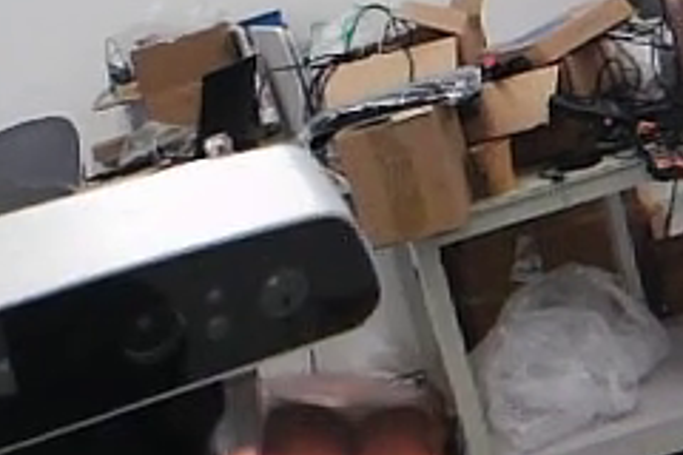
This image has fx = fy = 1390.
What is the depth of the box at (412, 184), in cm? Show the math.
Physical size ≈ 20.3 cm
Edges: (391, 119), (429, 235)
Size in the image = √((429 - 391)² + (235 - 119)²) = 122 px
Distance = focal length · physical size / size in the image = 1390 · 20.3 / 122 = 231.3 cm
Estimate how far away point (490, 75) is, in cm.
257.6
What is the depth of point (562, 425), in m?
2.537
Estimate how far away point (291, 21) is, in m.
3.917
